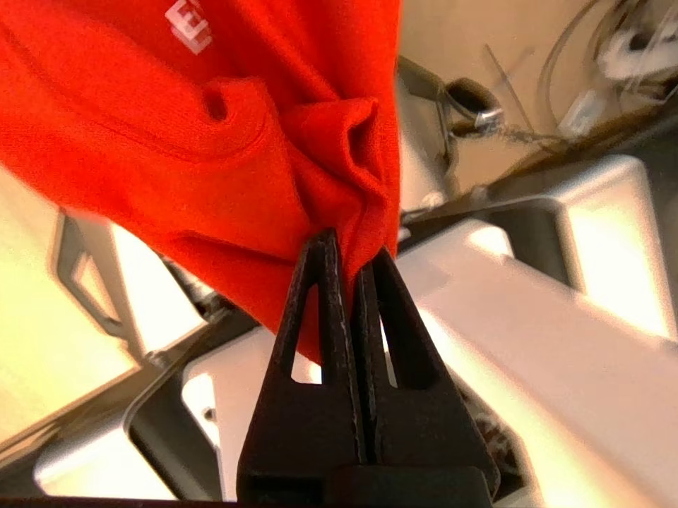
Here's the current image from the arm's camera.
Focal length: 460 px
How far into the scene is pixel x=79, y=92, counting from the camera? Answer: Approx. 136 millimetres
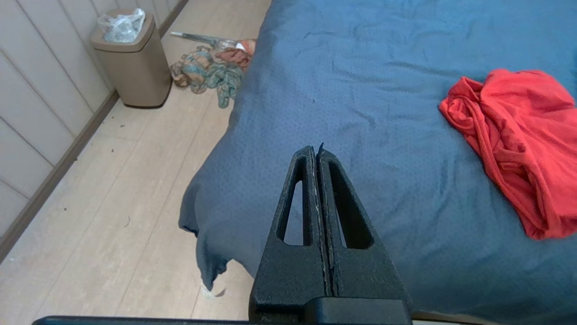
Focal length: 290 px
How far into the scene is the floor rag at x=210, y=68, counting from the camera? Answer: Approx. 1293 millimetres
